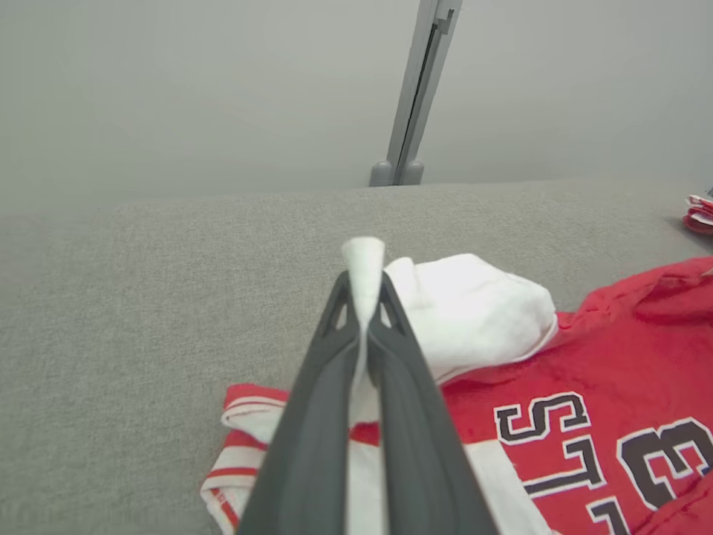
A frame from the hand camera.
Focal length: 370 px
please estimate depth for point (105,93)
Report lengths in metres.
Approximately 0.511 metres.
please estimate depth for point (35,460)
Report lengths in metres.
Approximately 0.182 metres.
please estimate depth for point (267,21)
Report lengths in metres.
Approximately 0.498 metres.
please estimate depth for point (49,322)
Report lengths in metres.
Approximately 0.241 metres.
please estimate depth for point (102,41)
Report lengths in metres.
Approximately 0.467 metres.
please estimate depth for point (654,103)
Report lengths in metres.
Approximately 0.764 metres.
